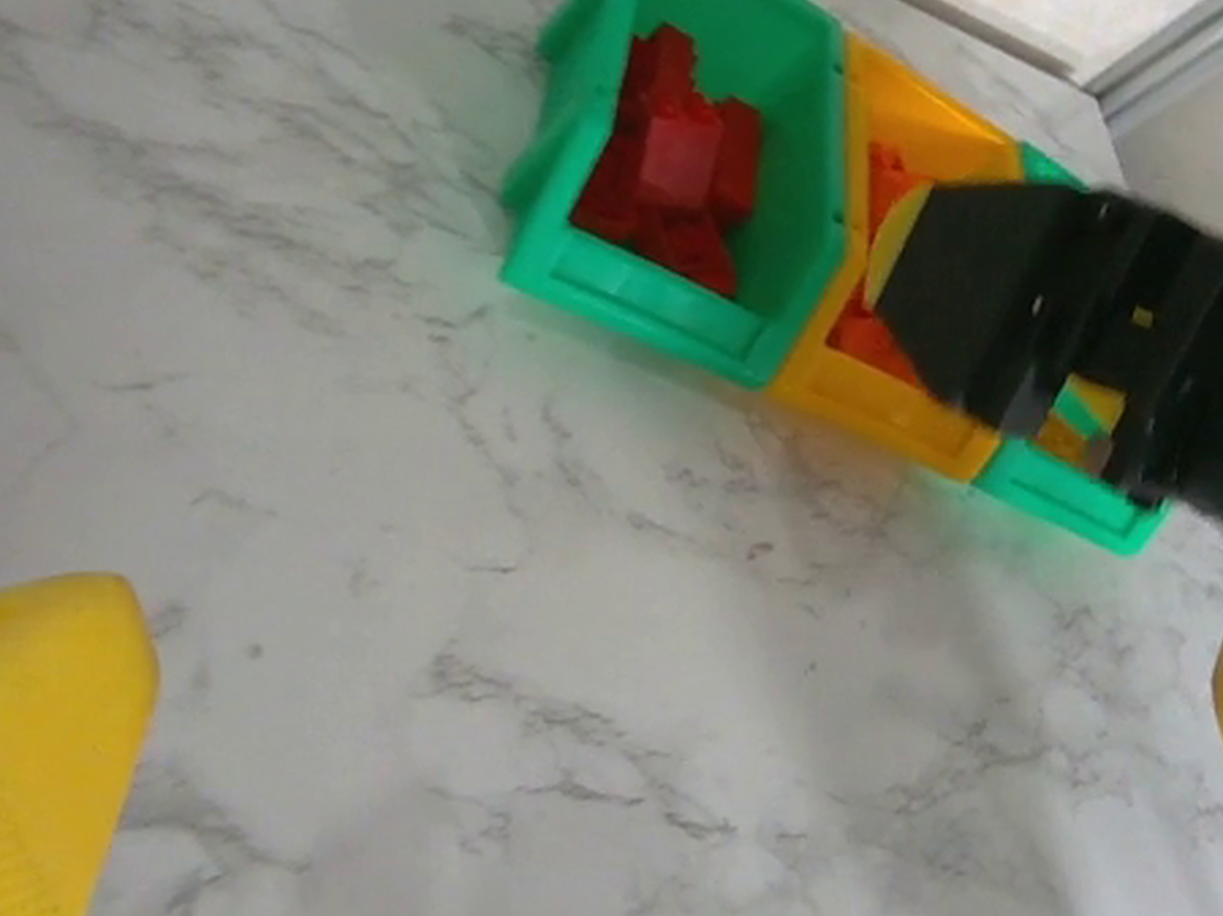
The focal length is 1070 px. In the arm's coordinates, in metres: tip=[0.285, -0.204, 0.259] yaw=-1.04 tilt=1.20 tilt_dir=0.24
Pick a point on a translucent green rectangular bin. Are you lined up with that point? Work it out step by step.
Translucent green rectangular bin: pixel (770, 50)
Where the gripper would land if lowered vertically: (100, 861)
Error right in the picture ≈ 0.183 m
Error up in the picture ≈ 0.354 m
Picture right, in the arm's axes = (cos(yaw), sin(yaw)) = (cos(-1.04), sin(-1.04)) = (0.506, -0.862)
Picture up, in the arm's axes = (-sin(yaw), cos(yaw)) = (0.862, 0.506)
Move = error right × picture right + error up × picture up = 0.183 × (0.506, -0.862) + 0.354 × (0.862, 0.506) = (0.398, 0.021) m
Target = tip + move = (0.285, -0.204) + (0.398, 0.021) = (0.683, -0.183) m
Distance to move = √(0.398² + 0.021²) = 0.399 m
Lined up (within 0.02 m)? 0.399 ≥ 0.02, so no
